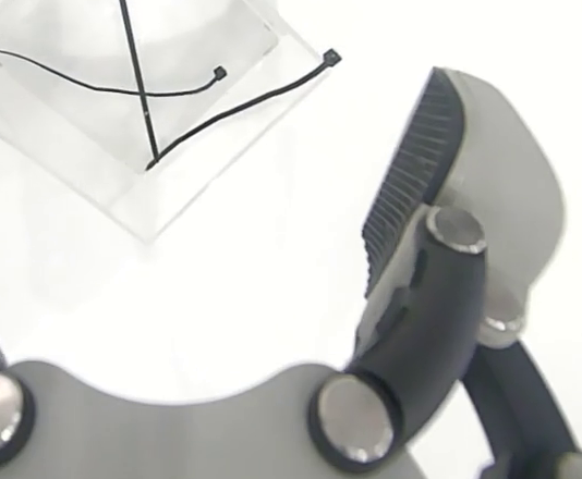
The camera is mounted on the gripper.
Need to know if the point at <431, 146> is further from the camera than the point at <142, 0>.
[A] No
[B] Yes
[A]
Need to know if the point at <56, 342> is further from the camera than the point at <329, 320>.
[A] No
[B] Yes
[A]
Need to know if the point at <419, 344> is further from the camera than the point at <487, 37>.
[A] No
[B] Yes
[A]
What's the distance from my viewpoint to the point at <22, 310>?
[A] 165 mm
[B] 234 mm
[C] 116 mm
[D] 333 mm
[B]
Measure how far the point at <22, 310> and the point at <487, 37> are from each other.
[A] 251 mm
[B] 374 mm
[A]
